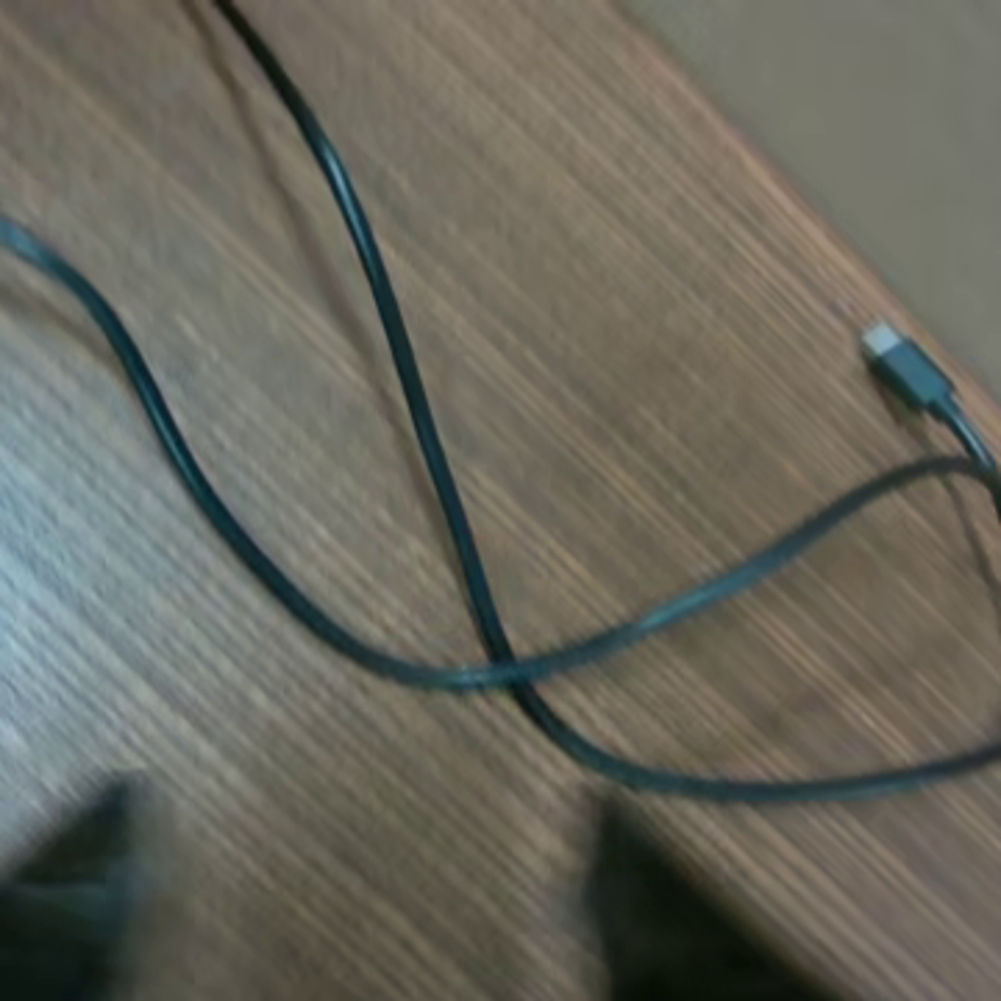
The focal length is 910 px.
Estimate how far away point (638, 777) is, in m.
0.166
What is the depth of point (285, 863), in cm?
14.4
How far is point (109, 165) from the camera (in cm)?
17.1
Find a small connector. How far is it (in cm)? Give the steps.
Pixel: (902, 362)
Opposite edges: (866, 331), (943, 408)
Apparent span = √((943 − 866)² + (408 − 331)²) = 109 px
True span ≈ 2.5 cm
Distance = focal length × true span / apparent span = 910 × 2.5 / 109 = 20.9 cm
